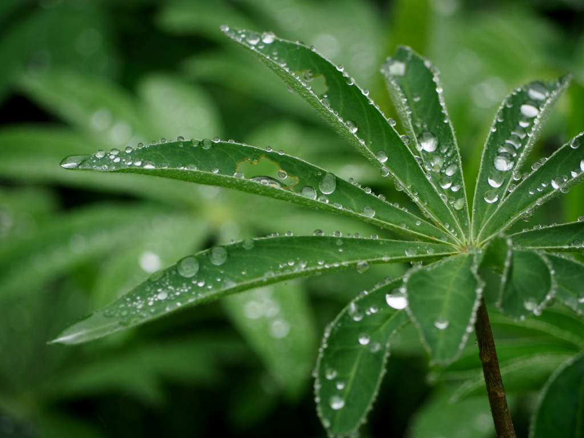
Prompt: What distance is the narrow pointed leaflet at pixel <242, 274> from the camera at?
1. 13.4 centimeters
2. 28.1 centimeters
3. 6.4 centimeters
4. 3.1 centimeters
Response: 1

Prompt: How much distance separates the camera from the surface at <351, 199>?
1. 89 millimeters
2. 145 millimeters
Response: 2

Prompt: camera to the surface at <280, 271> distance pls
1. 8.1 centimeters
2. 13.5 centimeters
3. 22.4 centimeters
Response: 2

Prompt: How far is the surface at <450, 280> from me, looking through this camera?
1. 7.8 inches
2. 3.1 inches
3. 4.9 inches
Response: 3

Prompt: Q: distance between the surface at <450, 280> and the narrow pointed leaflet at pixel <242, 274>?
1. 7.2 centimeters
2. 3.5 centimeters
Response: 2

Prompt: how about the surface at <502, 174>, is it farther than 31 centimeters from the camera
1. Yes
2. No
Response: 2

